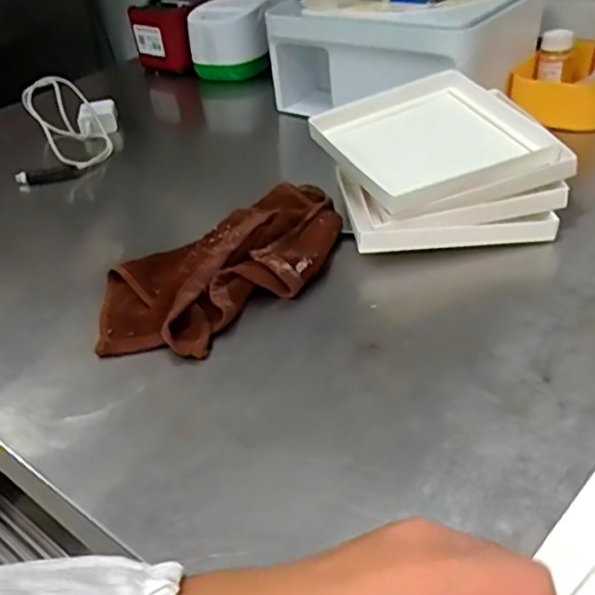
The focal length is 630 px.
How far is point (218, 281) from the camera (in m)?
0.564
